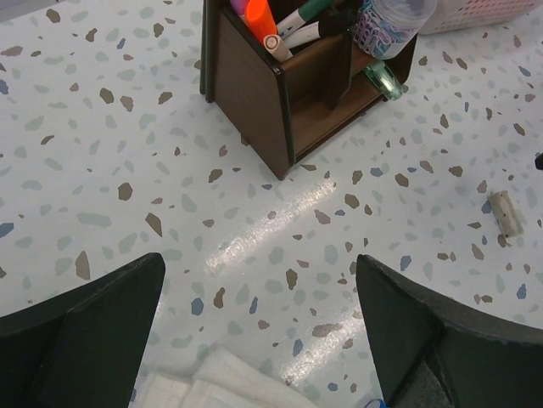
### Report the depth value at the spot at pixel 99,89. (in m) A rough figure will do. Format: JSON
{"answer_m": 0.36}

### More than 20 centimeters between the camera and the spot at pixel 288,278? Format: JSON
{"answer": true}

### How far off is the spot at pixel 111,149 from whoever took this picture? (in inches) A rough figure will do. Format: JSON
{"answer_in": 13}

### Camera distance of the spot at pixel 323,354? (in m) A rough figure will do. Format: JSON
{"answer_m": 0.32}

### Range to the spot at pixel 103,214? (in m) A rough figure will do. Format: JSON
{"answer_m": 0.32}

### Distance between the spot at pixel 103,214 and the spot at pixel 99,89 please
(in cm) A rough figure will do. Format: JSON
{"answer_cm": 14}

